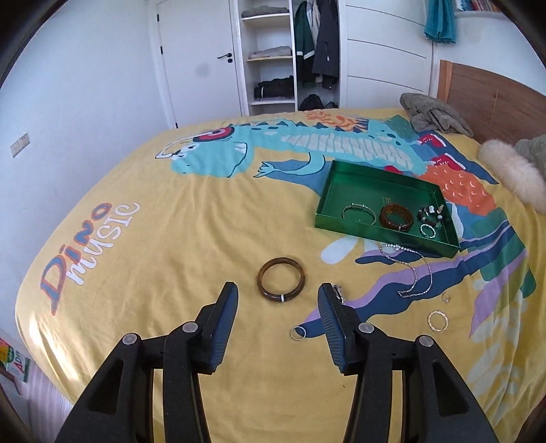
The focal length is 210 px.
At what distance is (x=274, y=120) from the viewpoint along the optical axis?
0.902 metres

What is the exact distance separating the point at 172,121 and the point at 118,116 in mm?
813

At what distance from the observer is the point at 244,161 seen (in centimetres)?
59.7

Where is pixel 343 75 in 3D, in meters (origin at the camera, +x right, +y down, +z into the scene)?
(0.464, -1.118, 1.133)

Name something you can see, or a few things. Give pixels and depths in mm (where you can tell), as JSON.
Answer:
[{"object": "green tray", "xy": [327, 196], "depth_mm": 453}, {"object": "silver chain necklace", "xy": [418, 277]}, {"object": "brown bangle", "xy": [281, 284]}, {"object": "open wardrobe", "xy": [283, 57], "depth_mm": 1149}, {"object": "small silver ring", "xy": [428, 231]}, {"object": "amber bangle", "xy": [396, 217]}]

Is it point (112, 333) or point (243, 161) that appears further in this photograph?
point (243, 161)

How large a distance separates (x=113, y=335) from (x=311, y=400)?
0.313 metres

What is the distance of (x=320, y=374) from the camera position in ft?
0.717

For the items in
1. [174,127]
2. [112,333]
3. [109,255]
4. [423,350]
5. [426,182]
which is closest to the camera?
[423,350]

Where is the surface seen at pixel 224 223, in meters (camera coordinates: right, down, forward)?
(-0.108, -0.018, 0.413)

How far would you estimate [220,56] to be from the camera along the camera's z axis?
1.481 m

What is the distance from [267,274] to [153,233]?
278mm

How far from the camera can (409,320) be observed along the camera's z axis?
24.6cm

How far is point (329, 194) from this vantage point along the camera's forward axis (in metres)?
0.460

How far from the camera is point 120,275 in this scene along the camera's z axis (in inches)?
12.83

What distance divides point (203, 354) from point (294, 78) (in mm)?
1704

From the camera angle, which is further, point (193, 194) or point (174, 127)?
point (174, 127)

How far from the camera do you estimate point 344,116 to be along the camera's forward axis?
0.957 m
